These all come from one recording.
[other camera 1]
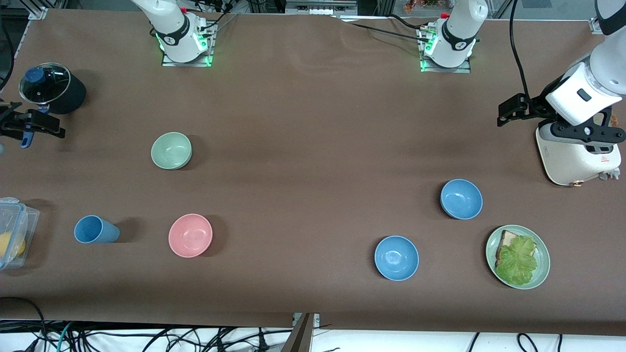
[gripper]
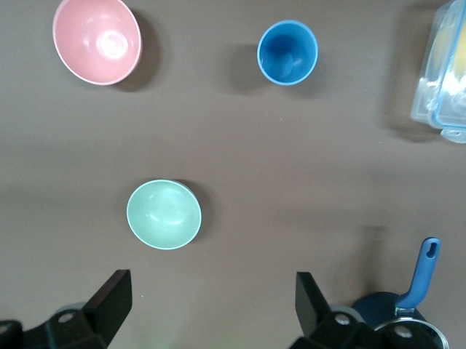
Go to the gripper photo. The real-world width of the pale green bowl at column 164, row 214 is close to 13.4 centimetres.
